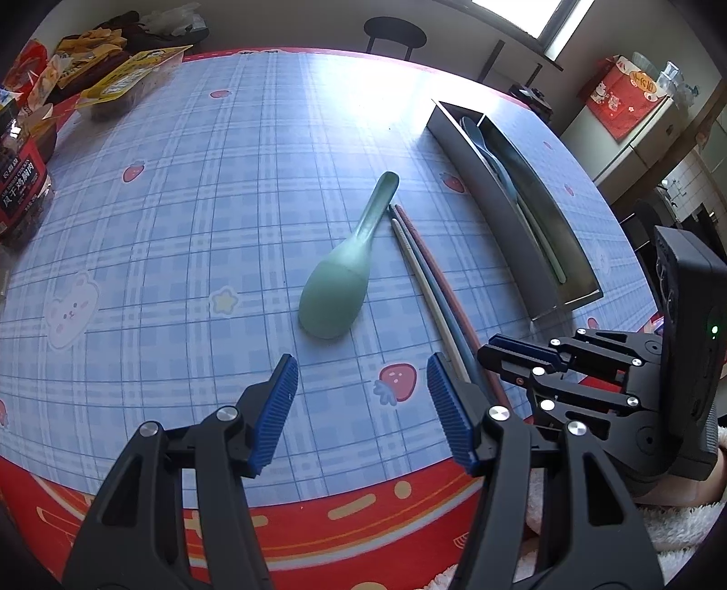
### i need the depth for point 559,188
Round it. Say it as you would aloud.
thirty-six centimetres

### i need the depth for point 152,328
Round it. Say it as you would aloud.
fourteen centimetres

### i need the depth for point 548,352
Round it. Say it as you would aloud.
fifteen centimetres

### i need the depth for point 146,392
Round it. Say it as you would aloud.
twelve centimetres

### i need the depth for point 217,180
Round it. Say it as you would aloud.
twenty centimetres

